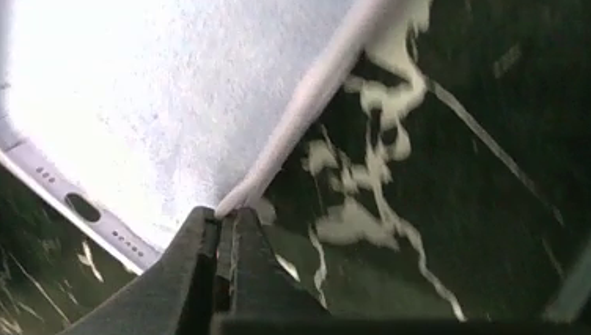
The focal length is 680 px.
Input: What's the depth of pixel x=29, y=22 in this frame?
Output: I'd say 6.2 inches.
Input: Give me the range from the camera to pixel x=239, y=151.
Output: Somewhere near 5.7 inches.
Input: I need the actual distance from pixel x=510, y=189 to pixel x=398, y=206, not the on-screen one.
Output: My estimate is 0.9 inches.
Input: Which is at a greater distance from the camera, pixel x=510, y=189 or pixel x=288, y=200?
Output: The farther one is pixel x=288, y=200.
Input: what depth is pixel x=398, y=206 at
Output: The depth is 5.2 inches.
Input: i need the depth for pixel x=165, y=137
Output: 6.1 inches or so.
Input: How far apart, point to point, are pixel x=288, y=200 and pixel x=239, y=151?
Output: Close to 0.6 inches.
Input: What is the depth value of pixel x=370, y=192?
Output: The depth is 5.2 inches.
